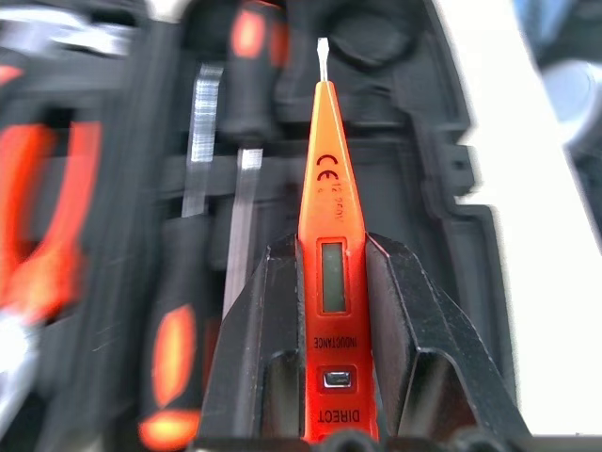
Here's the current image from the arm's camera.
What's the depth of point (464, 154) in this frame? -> Close to 15.6 cm.
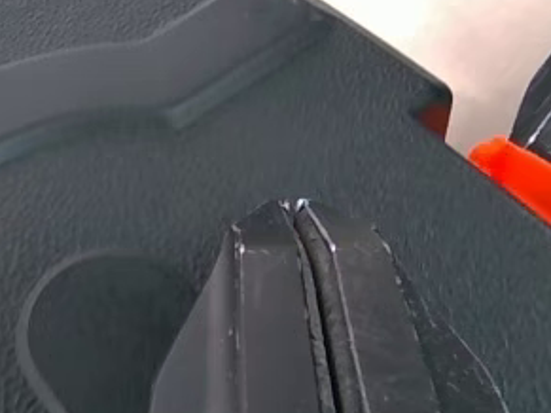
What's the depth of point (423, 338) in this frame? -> Close to 6.9 cm.
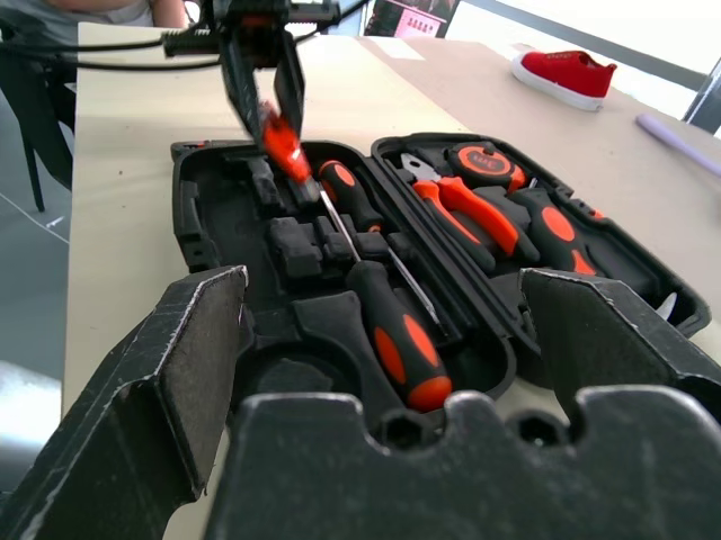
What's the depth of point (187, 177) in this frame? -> Close to 30.3 cm.
